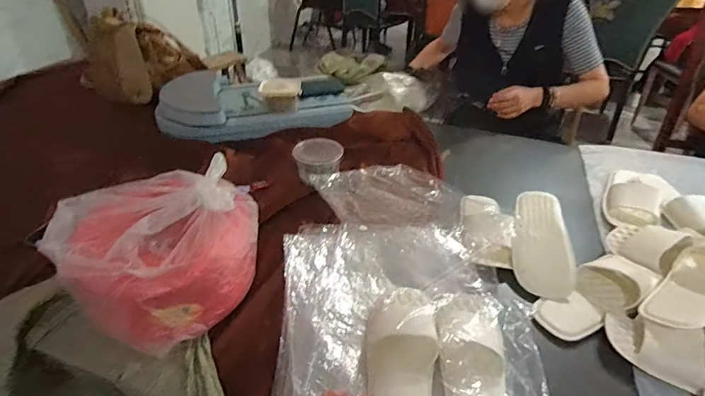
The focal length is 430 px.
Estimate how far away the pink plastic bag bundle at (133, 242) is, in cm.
72.0
